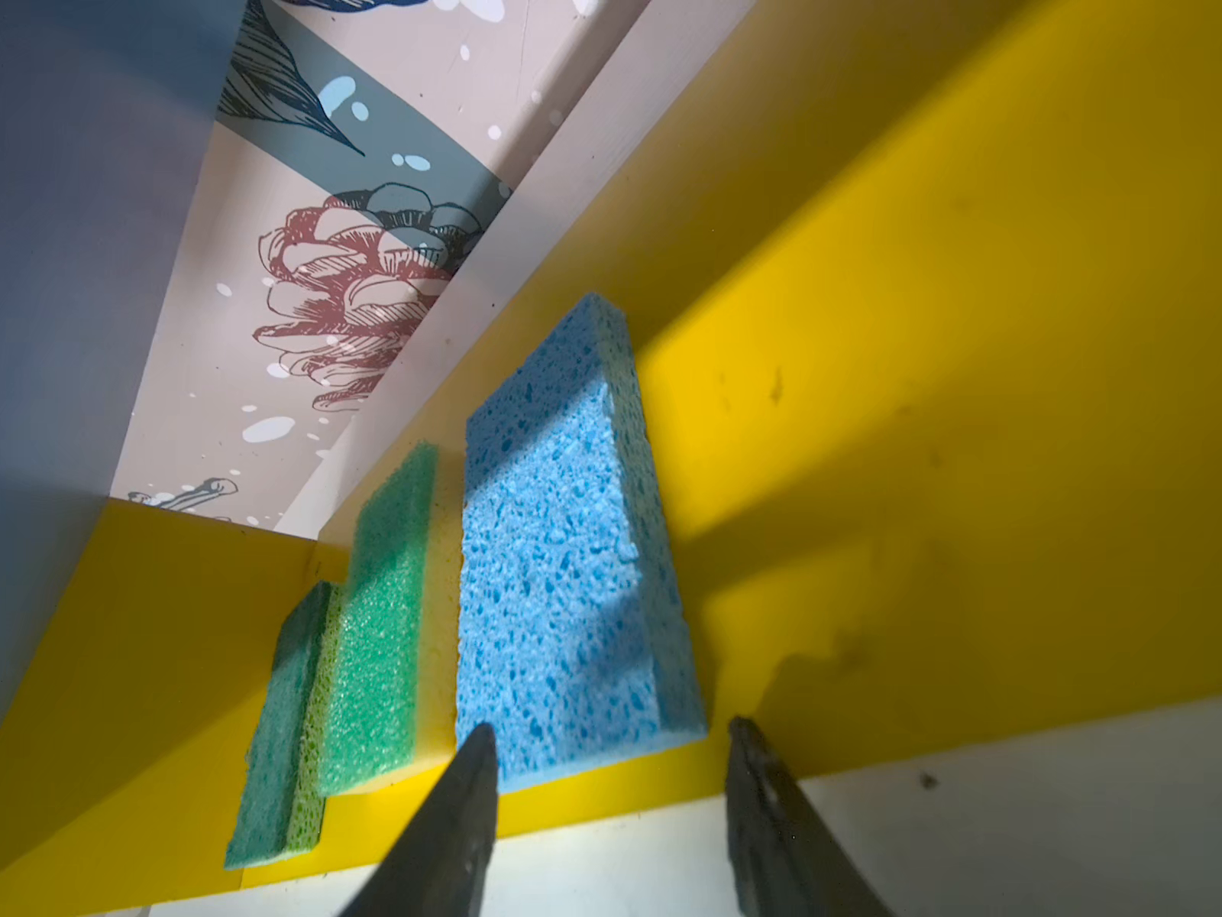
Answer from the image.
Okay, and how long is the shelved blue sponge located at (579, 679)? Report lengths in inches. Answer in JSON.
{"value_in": 4.3}
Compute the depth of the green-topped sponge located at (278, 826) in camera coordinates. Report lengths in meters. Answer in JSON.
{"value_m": 0.220}
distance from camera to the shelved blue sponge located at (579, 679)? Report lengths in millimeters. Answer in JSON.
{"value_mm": 110}
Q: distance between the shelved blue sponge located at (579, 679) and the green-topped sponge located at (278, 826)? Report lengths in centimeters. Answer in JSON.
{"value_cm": 20.4}
